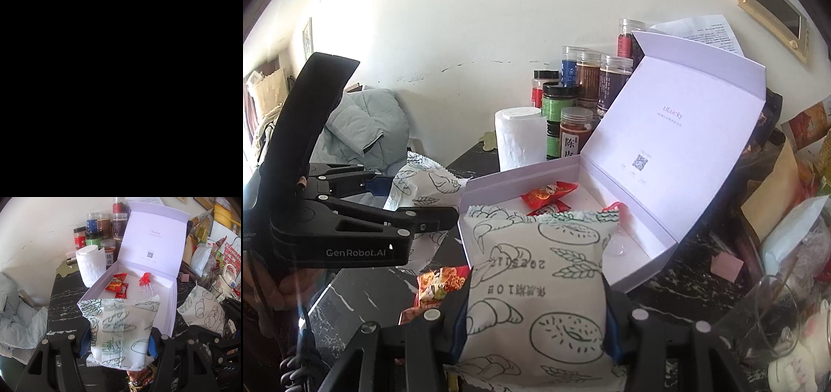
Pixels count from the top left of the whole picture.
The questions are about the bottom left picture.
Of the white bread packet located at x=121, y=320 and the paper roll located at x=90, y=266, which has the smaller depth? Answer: Between the white bread packet located at x=121, y=320 and the paper roll located at x=90, y=266, the one more in the foreground is the white bread packet.
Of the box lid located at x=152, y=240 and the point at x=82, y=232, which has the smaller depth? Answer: Between the box lid located at x=152, y=240 and the point at x=82, y=232, the one more in the foreground is the box lid located at x=152, y=240.
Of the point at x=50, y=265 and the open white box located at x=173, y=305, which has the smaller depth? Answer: Between the point at x=50, y=265 and the open white box located at x=173, y=305, the one more in the foreground is the open white box located at x=173, y=305.
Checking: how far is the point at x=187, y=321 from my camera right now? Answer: The depth of the point at x=187, y=321 is 9.5 cm.
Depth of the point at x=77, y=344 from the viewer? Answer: The point at x=77, y=344 sits 6.4 cm from the camera.
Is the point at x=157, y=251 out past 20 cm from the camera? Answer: yep
